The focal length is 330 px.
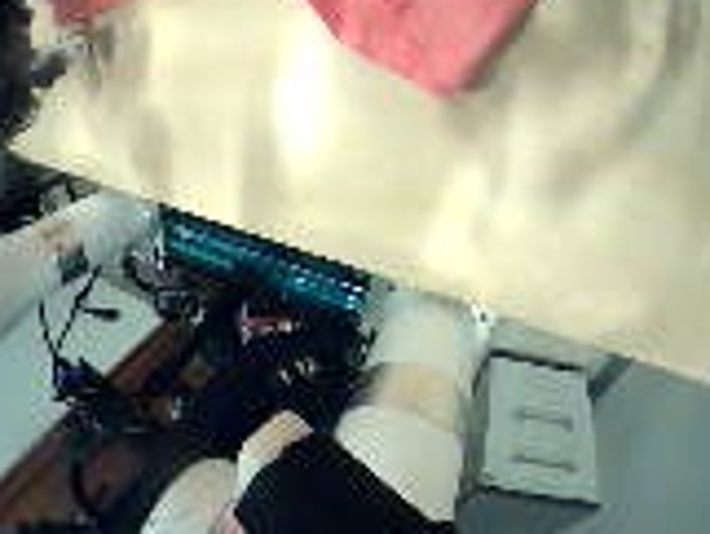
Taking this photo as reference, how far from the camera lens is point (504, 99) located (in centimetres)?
20.1

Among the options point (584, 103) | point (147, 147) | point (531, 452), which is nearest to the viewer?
point (584, 103)

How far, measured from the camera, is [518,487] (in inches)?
30.98

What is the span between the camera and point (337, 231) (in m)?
0.300

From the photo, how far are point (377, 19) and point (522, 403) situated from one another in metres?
1.165

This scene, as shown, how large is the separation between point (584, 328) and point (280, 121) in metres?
0.323

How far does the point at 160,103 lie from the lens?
0.279 m

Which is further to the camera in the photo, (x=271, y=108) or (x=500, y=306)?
(x=500, y=306)

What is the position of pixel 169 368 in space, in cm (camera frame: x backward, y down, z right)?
(-30.7, 11.0, -19.1)

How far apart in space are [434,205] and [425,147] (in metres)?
0.046

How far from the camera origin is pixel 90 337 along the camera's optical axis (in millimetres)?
1422

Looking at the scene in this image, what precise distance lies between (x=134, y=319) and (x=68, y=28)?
1.756m

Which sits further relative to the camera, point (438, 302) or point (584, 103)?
point (438, 302)

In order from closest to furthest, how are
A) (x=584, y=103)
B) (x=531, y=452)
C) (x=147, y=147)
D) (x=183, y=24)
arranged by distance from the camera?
(x=584, y=103), (x=183, y=24), (x=147, y=147), (x=531, y=452)

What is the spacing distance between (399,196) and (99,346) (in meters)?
1.831

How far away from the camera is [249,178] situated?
0.298 metres

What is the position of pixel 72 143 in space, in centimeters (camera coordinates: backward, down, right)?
(-35.2, -17.7, -40.3)

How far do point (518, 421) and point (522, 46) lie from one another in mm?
1086

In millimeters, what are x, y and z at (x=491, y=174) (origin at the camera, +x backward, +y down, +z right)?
(-232, -66, 101)

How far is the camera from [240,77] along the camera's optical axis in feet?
0.802

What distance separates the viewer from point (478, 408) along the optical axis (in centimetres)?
115.0

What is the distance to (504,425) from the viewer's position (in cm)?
95.7

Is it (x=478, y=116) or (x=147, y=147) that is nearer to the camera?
(x=478, y=116)
